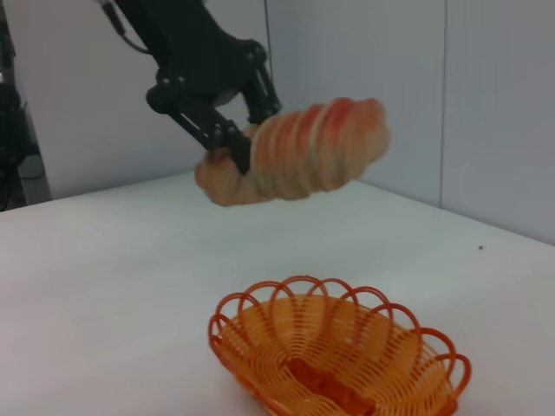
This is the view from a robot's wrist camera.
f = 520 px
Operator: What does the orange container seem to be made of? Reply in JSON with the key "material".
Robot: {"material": "woven plastic"}
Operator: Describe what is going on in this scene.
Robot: A dark robot gripper is holding a bread-like item with reddish and pale stripes in the air. Below it, an orange basket with a looped rim sits on a white surface, with pale panels behind.
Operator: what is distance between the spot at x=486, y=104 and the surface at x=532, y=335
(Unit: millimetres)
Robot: approximately 281mm
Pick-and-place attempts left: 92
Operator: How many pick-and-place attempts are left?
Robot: There are 92 pick-and-place attempts left.
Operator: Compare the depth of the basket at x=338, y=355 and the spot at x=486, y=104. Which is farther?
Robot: the spot at x=486, y=104
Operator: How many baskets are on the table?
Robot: One basket
